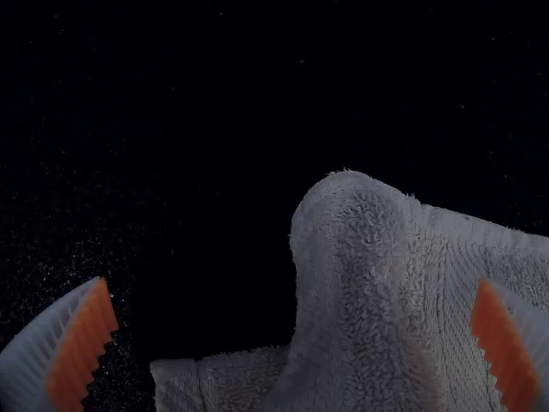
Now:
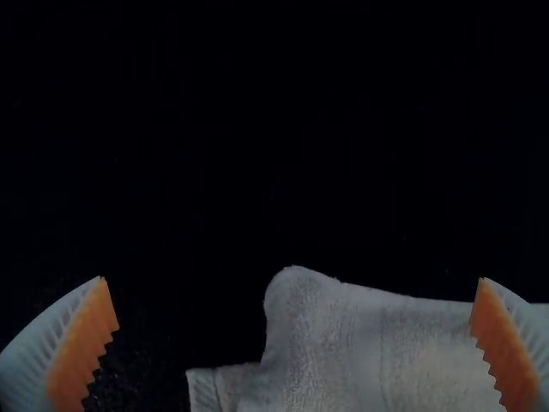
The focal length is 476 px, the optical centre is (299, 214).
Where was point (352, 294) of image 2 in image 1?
[441, 225]
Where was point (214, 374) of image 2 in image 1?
[198, 372]
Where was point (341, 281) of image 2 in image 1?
[422, 202]
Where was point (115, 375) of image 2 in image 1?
hidden
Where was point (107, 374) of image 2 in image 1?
hidden
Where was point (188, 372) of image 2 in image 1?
[153, 369]
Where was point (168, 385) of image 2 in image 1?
[125, 384]
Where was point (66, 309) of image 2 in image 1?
on the gripper
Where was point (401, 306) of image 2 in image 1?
[511, 247]
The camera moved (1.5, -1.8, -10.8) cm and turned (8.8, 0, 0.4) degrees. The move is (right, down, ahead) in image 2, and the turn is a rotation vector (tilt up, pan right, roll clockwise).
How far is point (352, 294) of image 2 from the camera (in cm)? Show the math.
In image 1: (441, 225)
Lens distortion: too large to triangulate
Depth ≈ 24.4 cm
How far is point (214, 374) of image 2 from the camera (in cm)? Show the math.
In image 1: (198, 372)
Lens distortion: too large to triangulate
Depth ≈ 22.1 cm
